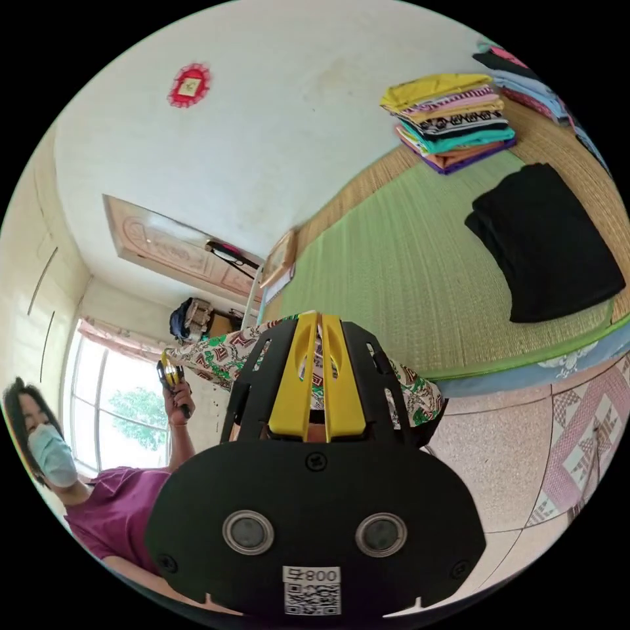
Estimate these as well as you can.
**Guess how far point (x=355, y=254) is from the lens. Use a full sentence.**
In camera coordinates, point (x=355, y=254) has a depth of 0.682 metres.

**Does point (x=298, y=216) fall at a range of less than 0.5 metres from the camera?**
no

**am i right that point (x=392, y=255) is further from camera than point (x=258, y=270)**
no

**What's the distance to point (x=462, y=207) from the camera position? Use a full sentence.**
As far as I can tell, point (x=462, y=207) is 0.378 metres from the camera.

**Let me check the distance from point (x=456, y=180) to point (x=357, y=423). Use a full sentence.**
Going straight from point (x=456, y=180) to point (x=357, y=423) covers 0.747 metres.

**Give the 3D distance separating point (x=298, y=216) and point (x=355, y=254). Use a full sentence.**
The segment joining point (x=298, y=216) and point (x=355, y=254) has a length of 0.678 metres.

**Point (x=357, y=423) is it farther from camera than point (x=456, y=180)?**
no

